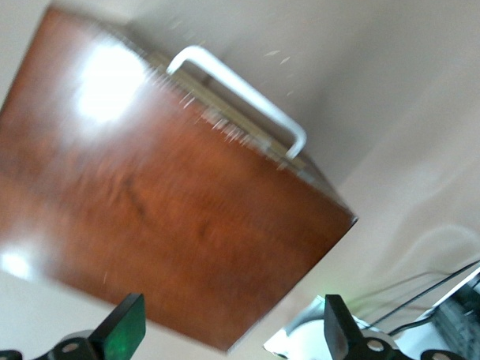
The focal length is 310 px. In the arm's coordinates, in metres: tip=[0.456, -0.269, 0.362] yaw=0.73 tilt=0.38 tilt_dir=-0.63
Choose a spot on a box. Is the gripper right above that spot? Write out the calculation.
Box: pixel (158, 203)
Spot straight below the gripper: (230, 182)
Error right in the image ≈ -0.074 m
Error up in the image ≈ -0.018 m
Image right, in the arm's axes = (cos(yaw), sin(yaw)) = (cos(0.73), sin(0.73)) = (0.745, 0.667)
Image up, in the arm's axes = (-sin(yaw), cos(yaw)) = (-0.667, 0.745)
Move = error right · image right + error up · image up = -0.074 · (0.745, 0.667) + (-0.018) · (-0.667, 0.745) = (-0.043, -0.063) m
Goal = tip + move = (0.456, -0.269) + (-0.043, -0.063) = (0.413, -0.332) m
Length of the move = √((-0.043)² + (-0.063)²) = 0.076 m
Lined up (within 0.02 m)? 0.076 ≥ 0.02, so no
